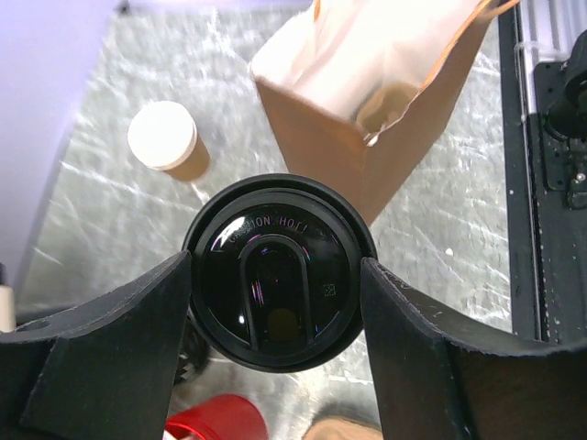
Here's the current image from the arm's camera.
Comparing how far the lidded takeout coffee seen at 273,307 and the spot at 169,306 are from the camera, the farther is the lidded takeout coffee seen at 273,307.
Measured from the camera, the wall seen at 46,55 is 23 in away.
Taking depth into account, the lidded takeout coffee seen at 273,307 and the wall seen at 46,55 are 26 in apart.
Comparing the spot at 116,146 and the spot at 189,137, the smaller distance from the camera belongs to the spot at 189,137.
